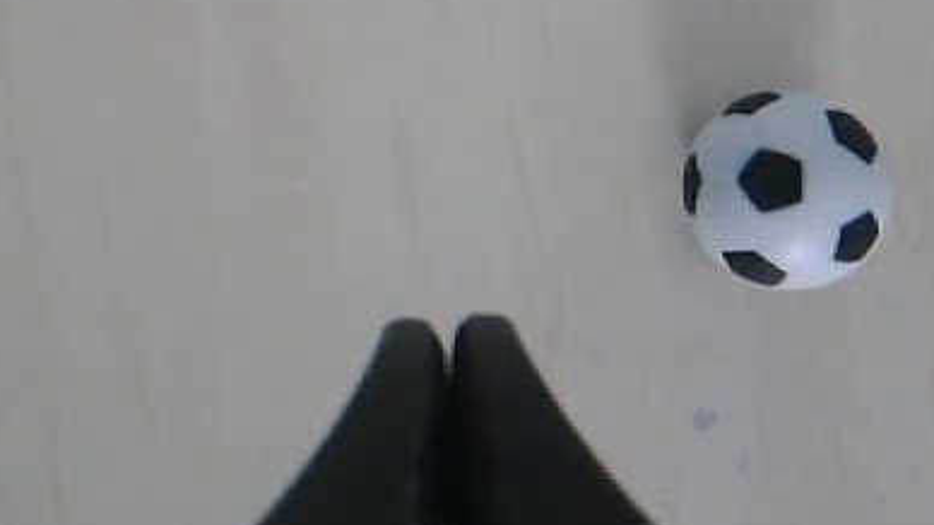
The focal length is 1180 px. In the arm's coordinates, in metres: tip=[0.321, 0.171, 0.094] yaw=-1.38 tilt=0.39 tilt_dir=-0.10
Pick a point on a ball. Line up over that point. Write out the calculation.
Ball: pixel (790, 189)
Spot straight below the gripper: (380, 268)
Gap right in the image: about 0.065 m
Gap up in the image: about 0.018 m
Image right, in the arm's axes = (cos(yaw), sin(yaw)) = (cos(-1.38), sin(-1.38)) = (0.190, -0.982)
Image up, in the arm's axes = (-sin(yaw), cos(yaw)) = (0.982, 0.190)
Move = gap right * image right + gap up * image up = 0.065 * (0.190, -0.982) + 0.018 * (0.982, 0.190) = (0.030, -0.060) m
New position = tip + move = (0.321, 0.171) + (0.030, -0.060) = (0.351, 0.111) m
Distance to move = sqrt(0.030^2 + (-0.060)^2) = 0.067 m
Lined up to begin with (within 0.02 m)? 0.067 >= 0.02, so no
